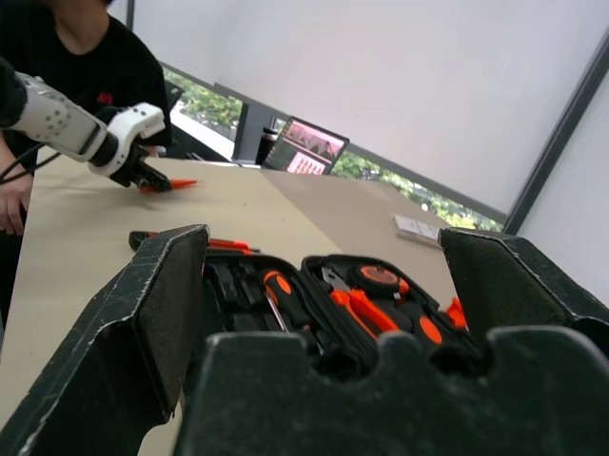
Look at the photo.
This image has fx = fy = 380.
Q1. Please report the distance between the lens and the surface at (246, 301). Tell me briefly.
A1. Depth: 35.9 centimeters.

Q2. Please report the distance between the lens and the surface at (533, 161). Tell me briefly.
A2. Depth: 83.2 centimeters.

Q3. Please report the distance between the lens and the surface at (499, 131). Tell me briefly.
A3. Depth: 87.8 centimeters.

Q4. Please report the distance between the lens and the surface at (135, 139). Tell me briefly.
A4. Depth: 51.0 centimeters.

